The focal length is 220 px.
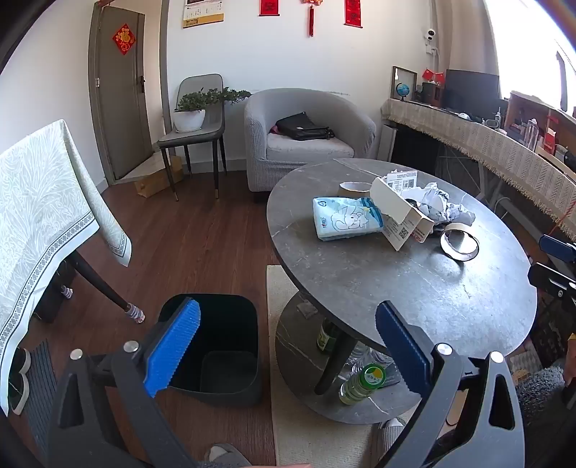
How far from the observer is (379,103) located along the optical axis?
1426 millimetres

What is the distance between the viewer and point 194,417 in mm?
432

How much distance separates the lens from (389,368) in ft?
1.398

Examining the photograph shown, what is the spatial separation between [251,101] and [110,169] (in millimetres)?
1662

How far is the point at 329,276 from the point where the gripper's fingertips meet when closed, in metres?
0.081

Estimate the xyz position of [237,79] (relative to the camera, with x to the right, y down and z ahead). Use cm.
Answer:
(-35.7, -116.4, 127.9)

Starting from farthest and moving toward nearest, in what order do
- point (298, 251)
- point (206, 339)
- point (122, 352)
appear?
point (206, 339), point (298, 251), point (122, 352)

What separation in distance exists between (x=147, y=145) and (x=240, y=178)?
161.9 centimetres

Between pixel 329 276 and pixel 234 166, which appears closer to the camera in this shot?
pixel 329 276

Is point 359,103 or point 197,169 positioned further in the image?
point 197,169

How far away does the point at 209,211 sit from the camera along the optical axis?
125.2 cm

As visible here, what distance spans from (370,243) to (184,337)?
0.698ft

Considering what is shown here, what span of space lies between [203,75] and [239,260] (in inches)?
54.38

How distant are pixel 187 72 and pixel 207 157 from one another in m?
0.745

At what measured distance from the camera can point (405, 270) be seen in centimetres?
20.5

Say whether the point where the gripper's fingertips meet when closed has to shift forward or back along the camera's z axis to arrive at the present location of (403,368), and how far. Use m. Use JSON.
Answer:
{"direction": "back", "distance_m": 0.060}

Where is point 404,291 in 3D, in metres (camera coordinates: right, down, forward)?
(0.112, 0.050, 0.184)

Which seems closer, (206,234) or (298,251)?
(298,251)

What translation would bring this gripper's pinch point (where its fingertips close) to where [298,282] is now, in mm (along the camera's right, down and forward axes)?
(12, 5, 66)

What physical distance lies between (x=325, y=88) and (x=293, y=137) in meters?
0.611

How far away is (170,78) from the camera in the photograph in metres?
1.191

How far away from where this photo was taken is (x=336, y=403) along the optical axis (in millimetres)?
394

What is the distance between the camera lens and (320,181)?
361mm

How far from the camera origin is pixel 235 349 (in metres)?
0.608

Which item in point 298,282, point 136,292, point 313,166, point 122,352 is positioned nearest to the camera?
point 122,352

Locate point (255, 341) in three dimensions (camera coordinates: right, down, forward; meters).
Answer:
(-0.086, 0.287, 0.571)

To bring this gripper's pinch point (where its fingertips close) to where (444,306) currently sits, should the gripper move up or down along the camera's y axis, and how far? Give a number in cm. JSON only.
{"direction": "down", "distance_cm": 3.1}
